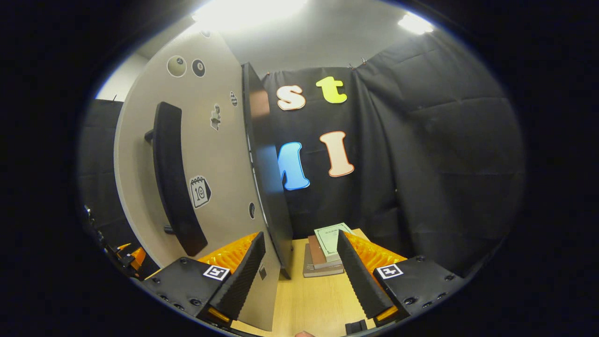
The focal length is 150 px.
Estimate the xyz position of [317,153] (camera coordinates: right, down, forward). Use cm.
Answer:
(10.4, -12.0, 85.7)

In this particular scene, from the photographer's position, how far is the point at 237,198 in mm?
281

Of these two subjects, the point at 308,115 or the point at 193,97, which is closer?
the point at 193,97

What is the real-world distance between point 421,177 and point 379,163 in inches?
10.99

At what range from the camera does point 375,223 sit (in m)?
0.83

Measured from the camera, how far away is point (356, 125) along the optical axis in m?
0.85

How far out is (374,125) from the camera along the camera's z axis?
781mm

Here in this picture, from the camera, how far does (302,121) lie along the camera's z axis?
33.88 inches

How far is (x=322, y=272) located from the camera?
449 millimetres

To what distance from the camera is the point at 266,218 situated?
0.39 meters

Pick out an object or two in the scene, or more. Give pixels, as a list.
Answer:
- open door [206, 159]

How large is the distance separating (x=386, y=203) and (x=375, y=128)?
51.4 cm

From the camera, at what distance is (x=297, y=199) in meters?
0.85

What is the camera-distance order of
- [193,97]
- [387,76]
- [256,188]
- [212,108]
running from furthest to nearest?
[387,76]
[256,188]
[212,108]
[193,97]

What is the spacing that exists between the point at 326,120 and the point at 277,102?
1.130 ft

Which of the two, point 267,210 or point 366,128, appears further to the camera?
point 366,128

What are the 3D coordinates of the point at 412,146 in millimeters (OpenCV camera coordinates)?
(562, -146, 582)

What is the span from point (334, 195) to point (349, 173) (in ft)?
0.56
